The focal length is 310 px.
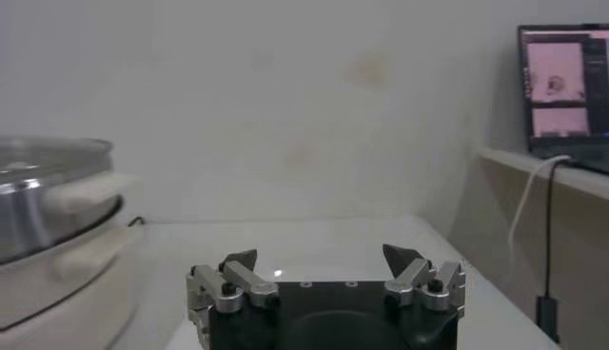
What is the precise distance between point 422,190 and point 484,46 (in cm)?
32.8

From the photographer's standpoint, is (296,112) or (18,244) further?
(296,112)

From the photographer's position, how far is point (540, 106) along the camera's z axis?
597 millimetres

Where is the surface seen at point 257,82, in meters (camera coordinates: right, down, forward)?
(-0.101, -0.202, 0.642)

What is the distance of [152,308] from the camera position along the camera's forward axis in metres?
0.42

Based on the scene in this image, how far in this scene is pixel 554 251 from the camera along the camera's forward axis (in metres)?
0.72

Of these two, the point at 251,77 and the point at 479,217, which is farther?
the point at 479,217

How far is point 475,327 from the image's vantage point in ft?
1.24

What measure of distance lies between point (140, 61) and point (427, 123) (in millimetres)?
607

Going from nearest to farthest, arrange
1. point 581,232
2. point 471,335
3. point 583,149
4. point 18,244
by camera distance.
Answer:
1. point 18,244
2. point 471,335
3. point 583,149
4. point 581,232

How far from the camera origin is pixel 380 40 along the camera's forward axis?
635 mm

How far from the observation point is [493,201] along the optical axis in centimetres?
72.2

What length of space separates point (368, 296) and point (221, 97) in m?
0.58

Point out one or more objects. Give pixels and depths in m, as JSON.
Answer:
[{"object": "steamer", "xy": [48, 205], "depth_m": 0.271}]

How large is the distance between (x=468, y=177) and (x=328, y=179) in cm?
32.0

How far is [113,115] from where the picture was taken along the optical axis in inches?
25.23

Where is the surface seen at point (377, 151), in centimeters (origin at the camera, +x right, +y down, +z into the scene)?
(15.4, -6.4, 68.8)

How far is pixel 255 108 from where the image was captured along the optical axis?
654mm
